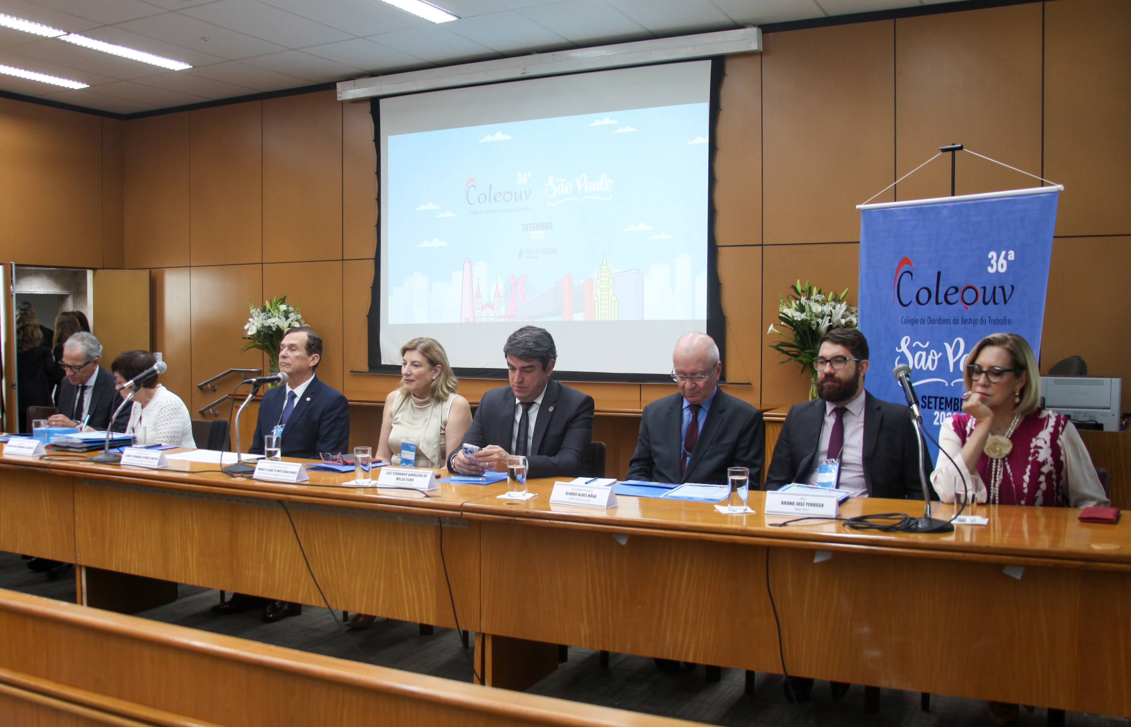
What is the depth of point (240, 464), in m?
3.06
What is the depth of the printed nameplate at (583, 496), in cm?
234.0
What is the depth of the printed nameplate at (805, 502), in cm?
220.7
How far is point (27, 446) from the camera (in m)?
3.50
